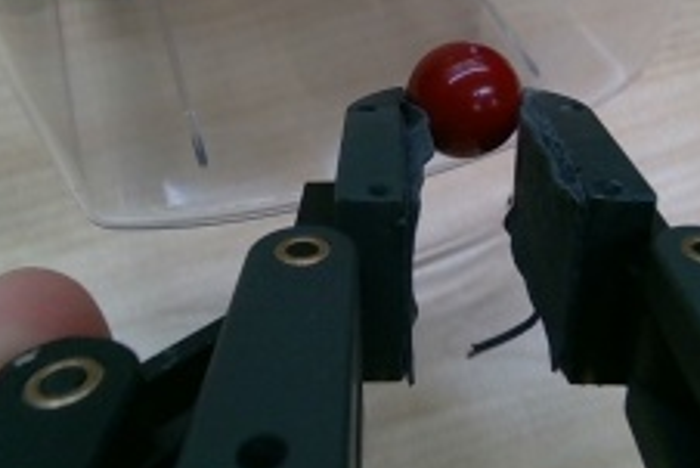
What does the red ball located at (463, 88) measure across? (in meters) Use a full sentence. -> The real-world width of the red ball located at (463, 88) is close to 0.016 meters.
